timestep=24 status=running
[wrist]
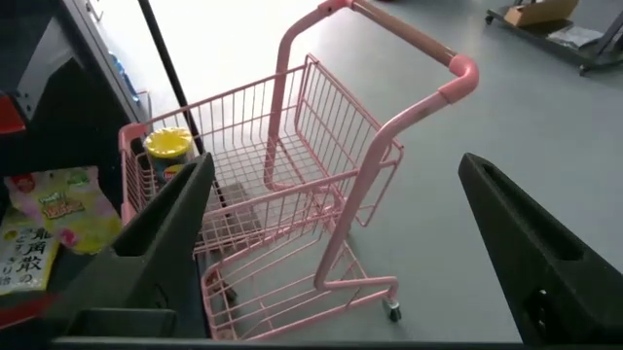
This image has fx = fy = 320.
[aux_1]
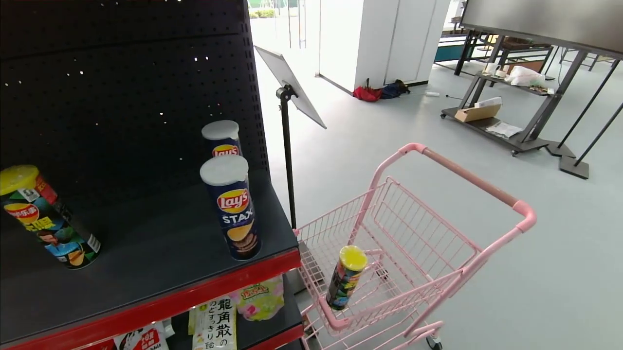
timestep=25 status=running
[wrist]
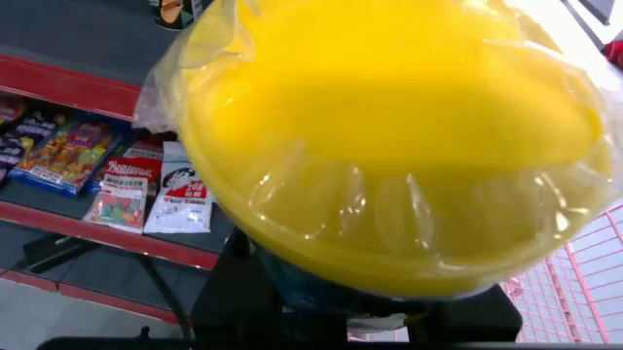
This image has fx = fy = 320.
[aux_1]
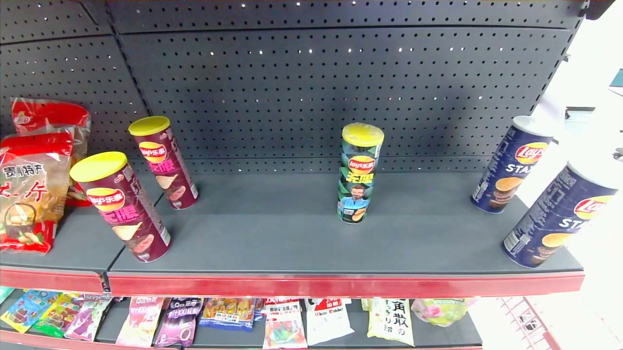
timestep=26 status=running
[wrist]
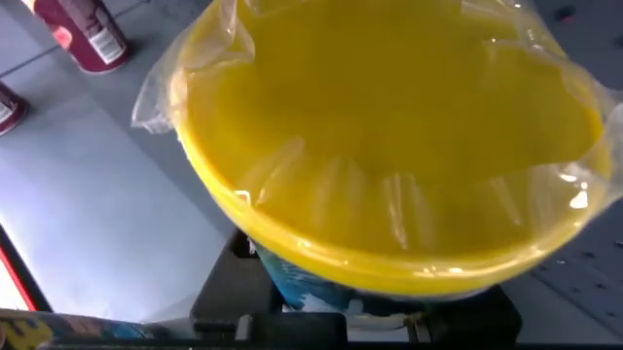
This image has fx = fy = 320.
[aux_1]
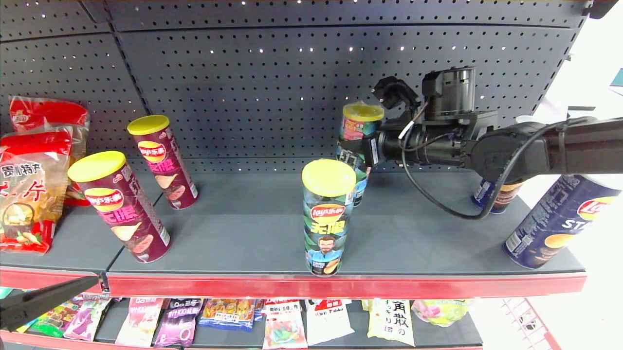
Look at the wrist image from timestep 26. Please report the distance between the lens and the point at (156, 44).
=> 0.42 m
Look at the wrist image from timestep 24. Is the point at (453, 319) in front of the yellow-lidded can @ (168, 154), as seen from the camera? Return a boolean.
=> False
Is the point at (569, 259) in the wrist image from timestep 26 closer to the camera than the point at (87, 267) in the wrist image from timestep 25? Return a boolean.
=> True
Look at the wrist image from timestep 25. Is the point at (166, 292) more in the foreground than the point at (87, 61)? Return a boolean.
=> False
